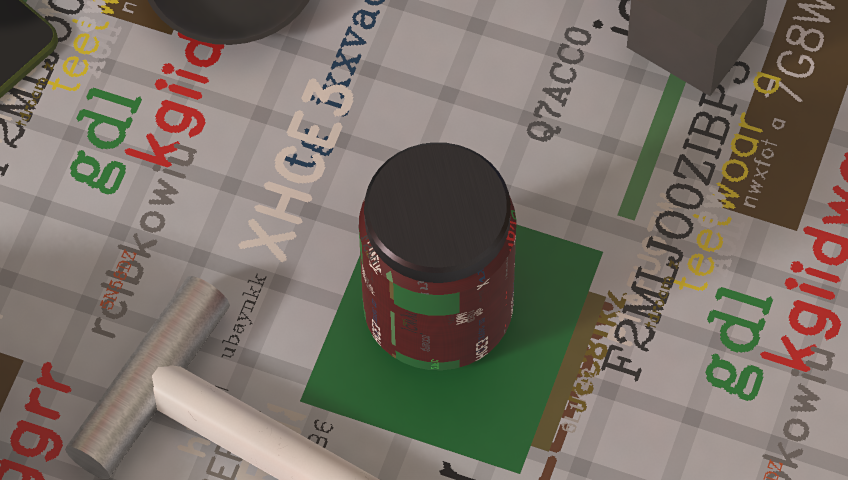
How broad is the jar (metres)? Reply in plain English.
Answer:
Just about 0.08 meters.
